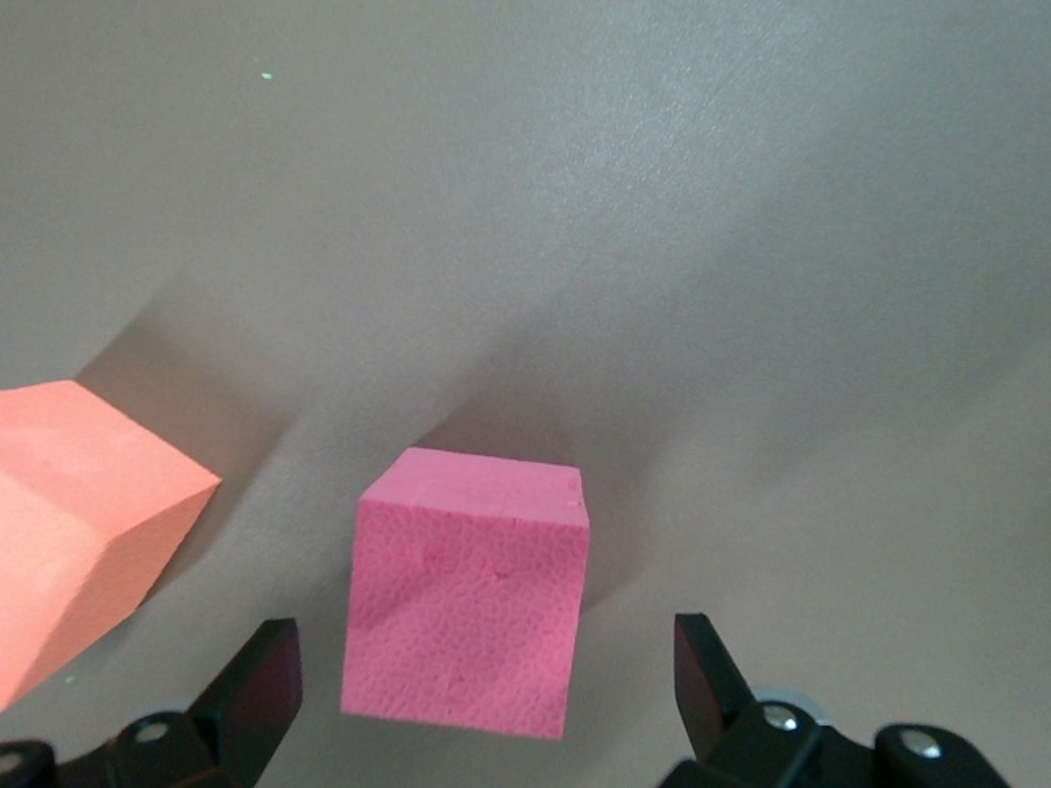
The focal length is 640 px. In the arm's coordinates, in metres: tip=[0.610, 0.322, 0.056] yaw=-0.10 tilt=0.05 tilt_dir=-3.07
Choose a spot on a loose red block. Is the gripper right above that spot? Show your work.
Loose red block: pixel (468, 593)
Where the gripper would land: (487, 626)
Offset right in the picture ≈ -0.005 m
Offset up in the picture ≈ 0.009 m
Picture right, in the arm's axes = (cos(yaw), sin(yaw)) = (cos(-0.10), sin(-0.10)) = (0.995, -0.100)
Picture up, in the arm's axes = (-sin(yaw), cos(yaw)) = (0.100, 0.995)
Move = offset right × picture right + offset up × picture up = -0.005 × (0.995, -0.100) + 0.009 × (0.100, 0.995) = (-0.004, 0.009) m
New position = tip + move = (0.610, 0.322) + (-0.004, 0.009) = (0.606, 0.331) m
Length of the move = √((-0.004)² + 0.009²) = 0.010 m
Lined up (within 0.02 m)? 0.010 < 0.02, so yes
